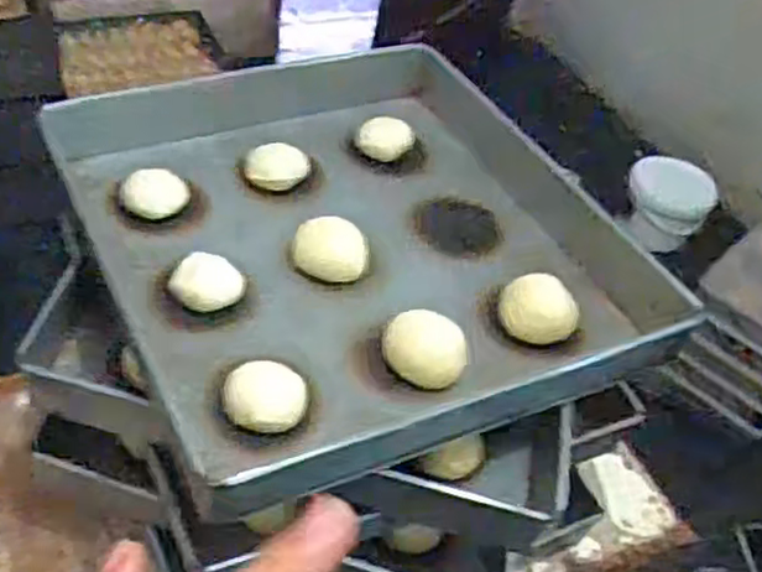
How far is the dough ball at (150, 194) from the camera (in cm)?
76.8
